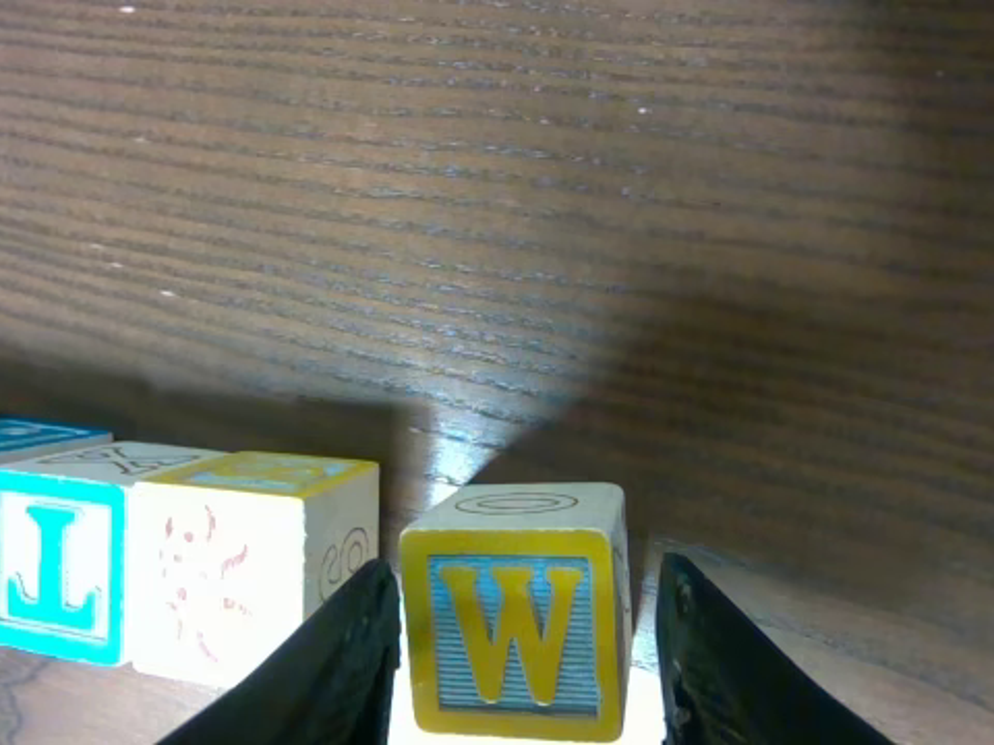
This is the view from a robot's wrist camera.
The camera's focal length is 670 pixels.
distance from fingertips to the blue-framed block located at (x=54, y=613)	8cm.
